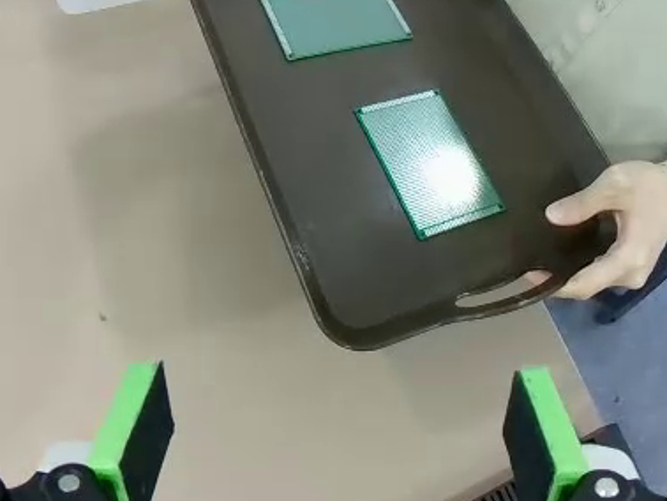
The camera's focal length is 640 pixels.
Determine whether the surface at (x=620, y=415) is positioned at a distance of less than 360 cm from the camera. yes
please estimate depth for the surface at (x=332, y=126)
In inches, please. 19.0 in
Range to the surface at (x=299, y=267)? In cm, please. 42.0 cm
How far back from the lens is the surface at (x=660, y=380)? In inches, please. 61.2 in
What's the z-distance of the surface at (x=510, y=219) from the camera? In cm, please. 47.7 cm
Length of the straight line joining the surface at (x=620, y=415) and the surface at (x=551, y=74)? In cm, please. 127.3 cm
